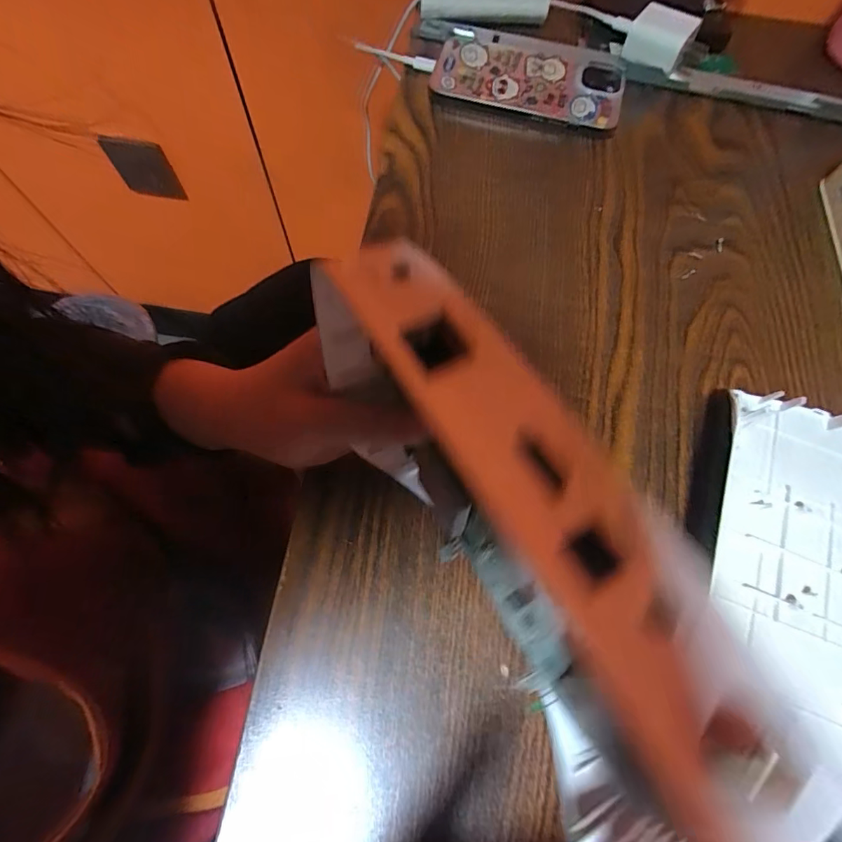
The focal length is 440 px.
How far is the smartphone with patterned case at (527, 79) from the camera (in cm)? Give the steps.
Edge pixels: (438, 58), (623, 95)
Real span ≈ 14.4 cm
Apparent span = sqrt((623 - 438)^2 + (95 - 58)^2) = 189 px
Depth = focal length * real span / apparent span = 440 * 14.4 / 189 = 33.5 cm
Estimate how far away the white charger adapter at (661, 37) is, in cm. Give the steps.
Edge pixels: (631, 21), (691, 41)
Real span ≈ 4.7 cm
Apparent span = sqrt((691 - 631)^2 + (41 - 21)^2) = 63 px
Depth = focal length * real span / apparent span = 440 * 4.7 / 63 = 32.8 cm
